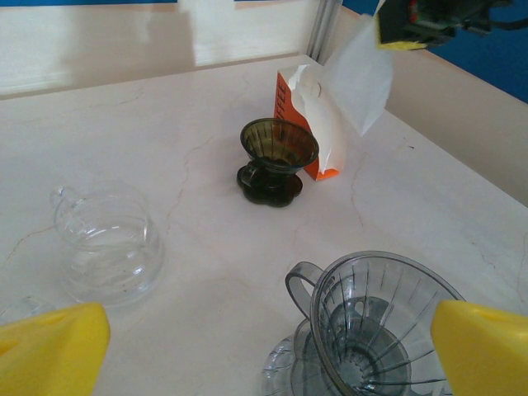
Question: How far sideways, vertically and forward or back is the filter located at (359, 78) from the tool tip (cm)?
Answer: Right by 11.1 centimetres, up by 3.2 centimetres, forward by 34.8 centimetres.

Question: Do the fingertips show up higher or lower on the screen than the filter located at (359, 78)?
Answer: Lower.

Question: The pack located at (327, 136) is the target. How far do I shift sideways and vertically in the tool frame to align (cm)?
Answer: Right by 8.9 centimetres, down by 5.6 centimetres.

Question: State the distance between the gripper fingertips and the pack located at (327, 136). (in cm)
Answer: 42.3 centimetres.

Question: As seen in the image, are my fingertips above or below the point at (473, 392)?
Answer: Above.

